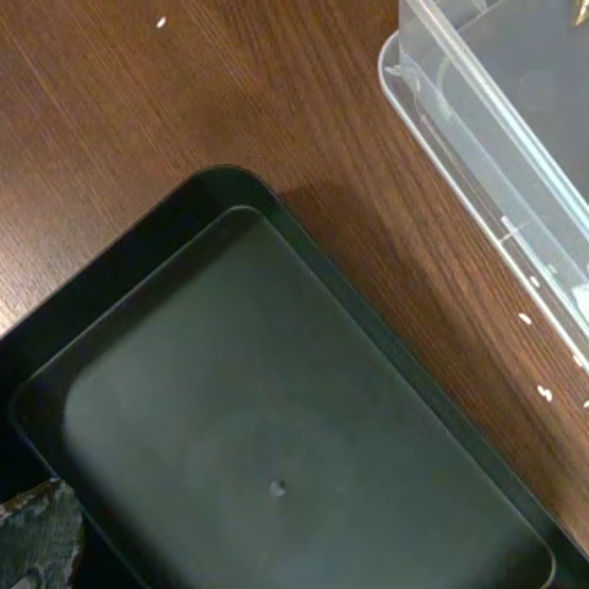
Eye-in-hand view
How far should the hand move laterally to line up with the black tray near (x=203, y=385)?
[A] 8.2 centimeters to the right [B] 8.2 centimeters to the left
[B] 8.2 centimeters to the left
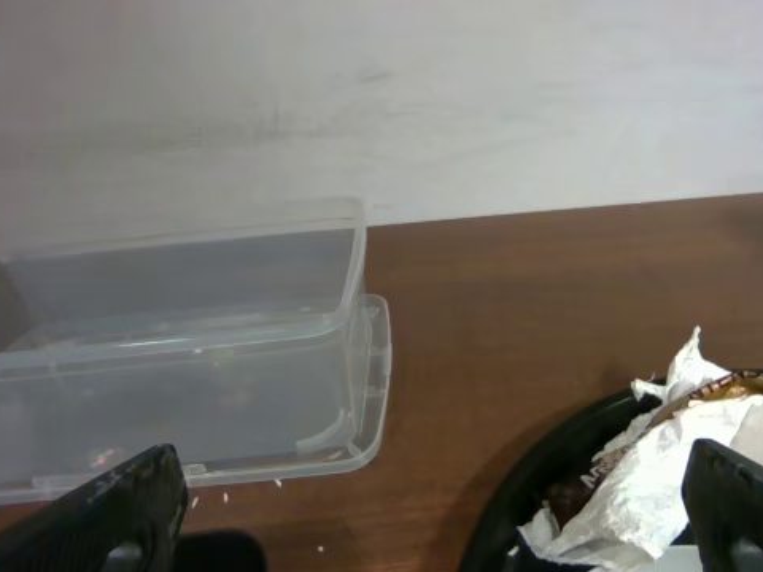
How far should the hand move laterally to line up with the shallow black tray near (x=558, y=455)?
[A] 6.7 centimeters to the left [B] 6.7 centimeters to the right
[B] 6.7 centimeters to the right
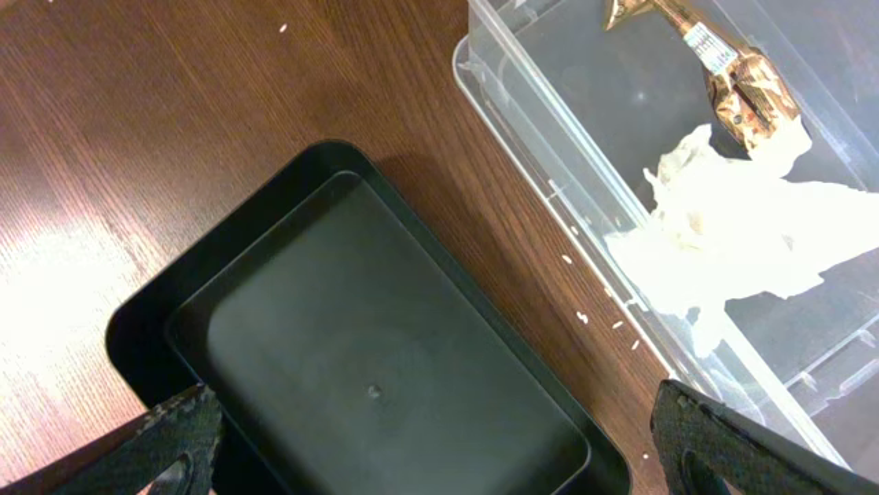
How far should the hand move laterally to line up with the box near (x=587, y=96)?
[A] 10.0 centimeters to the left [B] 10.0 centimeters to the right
[B] 10.0 centimeters to the right
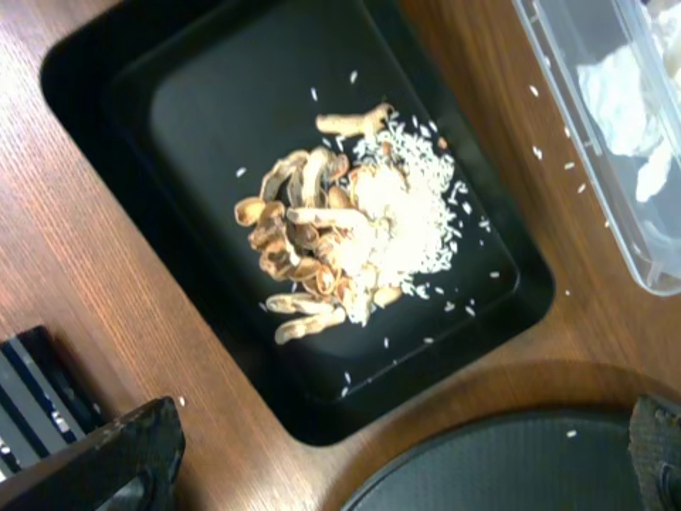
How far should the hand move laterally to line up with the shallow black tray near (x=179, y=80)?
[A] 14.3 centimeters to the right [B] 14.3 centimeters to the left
[B] 14.3 centimeters to the left
